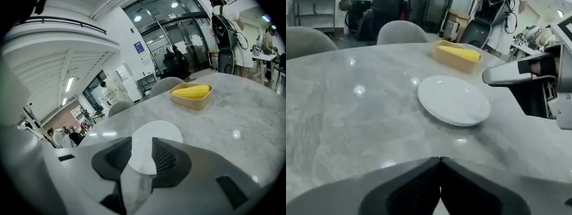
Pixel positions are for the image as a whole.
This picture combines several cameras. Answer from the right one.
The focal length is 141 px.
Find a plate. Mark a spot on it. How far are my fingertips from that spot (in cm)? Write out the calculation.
Where the fingertips would meet: at (447, 154), depth ≈ 11.0 cm
Plate: at (454, 100), depth ≈ 30.7 cm
Ahead = object depth - fingertip depth = 30.7 - 11.0 = 19.7 cm
Right of the fingertips ≈ 3.0 cm
Down from the fingertips ≈ -3.0 cm
Distance = √(ahead² + right² + down²) = √(19.7² + 3.0² + (-3.0)²) = 20.2 cm
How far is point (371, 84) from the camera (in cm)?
28.2
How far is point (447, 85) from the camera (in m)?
0.346
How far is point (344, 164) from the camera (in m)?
0.145
